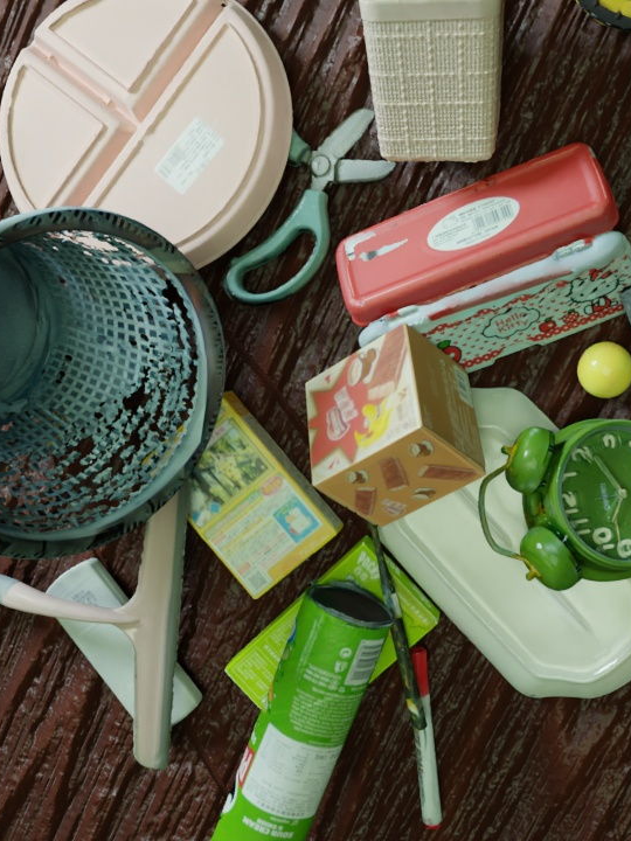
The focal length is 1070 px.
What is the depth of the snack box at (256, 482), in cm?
82.6
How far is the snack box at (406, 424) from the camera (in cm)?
74.7
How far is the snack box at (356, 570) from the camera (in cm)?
83.3
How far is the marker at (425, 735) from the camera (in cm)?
83.8
